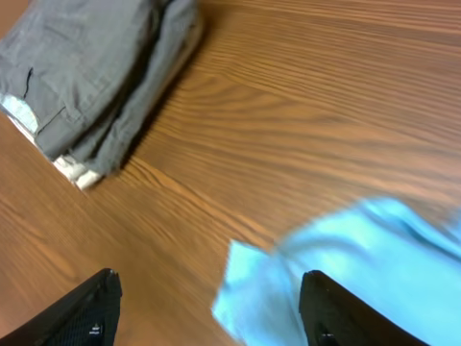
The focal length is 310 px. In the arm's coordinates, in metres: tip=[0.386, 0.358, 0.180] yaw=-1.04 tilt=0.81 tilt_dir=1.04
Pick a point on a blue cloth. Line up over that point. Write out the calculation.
Blue cloth: pixel (435, 278)
Going straight down, the gripper lands at: (312, 267)
Error right in the picture ~ 0.084 m
Error up in the picture ~ -0.005 m
Picture right, in the arm's axes = (cos(yaw), sin(yaw)) = (cos(-1.04), sin(-1.04)) = (0.506, -0.862)
Picture up, in the arm's axes = (-sin(yaw), cos(yaw)) = (0.862, 0.506)
Move = error right * picture right + error up * picture up = 0.084 * (0.506, -0.862) + (-0.005) * (0.862, 0.506) = (0.038, -0.075) m
Target = tip + move = (0.386, 0.358) + (0.038, -0.075) = (0.424, 0.283) m
Length of the move = sqrt(0.038**2 + (-0.075)**2) = 0.084 m
Lined up before the move (within 0.02 m)? 0.084 >= 0.02, so no
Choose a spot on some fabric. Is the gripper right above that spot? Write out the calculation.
Fabric: pixel (76, 72)
Going straight down, the gripper lands at: (312, 267)
Error right in the picture ~ -0.220 m
Error up in the picture ~ 0.199 m
Picture right, in the arm's axes = (cos(yaw), sin(yaw)) = (cos(-1.04), sin(-1.04)) = (0.506, -0.862)
Picture up, in the arm's axes = (-sin(yaw), cos(yaw)) = (0.862, 0.506)
Move = error right * picture right + error up * picture up = -0.220 * (0.506, -0.862) + 0.199 * (0.862, 0.506) = (0.060, 0.290) m
Target = tip + move = (0.386, 0.358) + (0.060, 0.290) = (0.446, 0.648) m
Length of the move = sqrt(0.060**2 + 0.290**2) = 0.296 m
Lined up (within 0.02 m)? 0.296 >= 0.02, so no
